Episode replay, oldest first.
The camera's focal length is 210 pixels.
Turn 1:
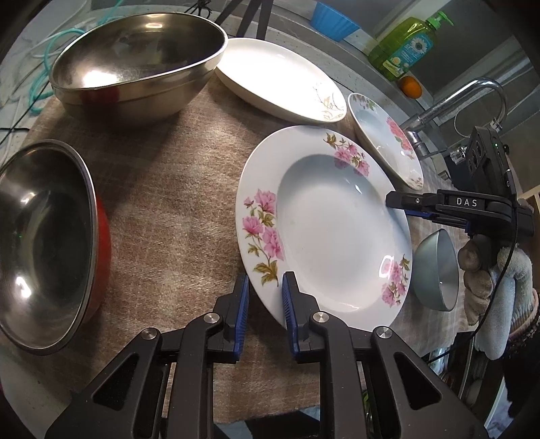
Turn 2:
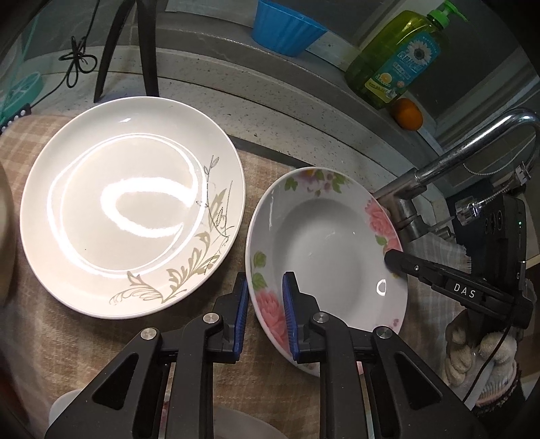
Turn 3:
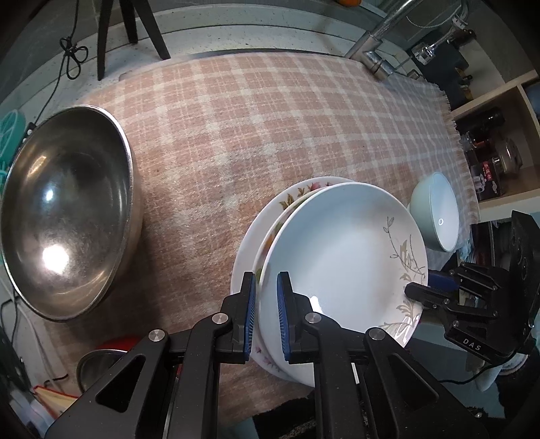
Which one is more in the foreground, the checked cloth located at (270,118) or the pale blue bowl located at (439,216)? The checked cloth
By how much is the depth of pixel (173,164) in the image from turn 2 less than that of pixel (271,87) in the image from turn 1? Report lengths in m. 0.061 m
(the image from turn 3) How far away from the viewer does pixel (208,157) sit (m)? About 0.177 m
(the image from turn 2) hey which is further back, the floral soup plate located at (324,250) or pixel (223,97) Pixel (223,97)
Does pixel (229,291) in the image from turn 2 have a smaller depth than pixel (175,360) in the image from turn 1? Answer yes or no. No
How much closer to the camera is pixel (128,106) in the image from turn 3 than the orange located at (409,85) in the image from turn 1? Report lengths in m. 0.209 m
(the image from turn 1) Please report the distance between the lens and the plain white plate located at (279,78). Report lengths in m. About 0.239 m
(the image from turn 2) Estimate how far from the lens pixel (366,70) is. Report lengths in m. About 0.235 m
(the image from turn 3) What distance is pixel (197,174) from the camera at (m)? About 0.172 m
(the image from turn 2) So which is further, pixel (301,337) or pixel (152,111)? Pixel (152,111)
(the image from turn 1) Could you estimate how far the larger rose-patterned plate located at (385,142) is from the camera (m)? About 0.299 m
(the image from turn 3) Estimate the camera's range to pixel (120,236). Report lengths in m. About 0.144 m
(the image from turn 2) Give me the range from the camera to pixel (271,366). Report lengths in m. About 0.133 m
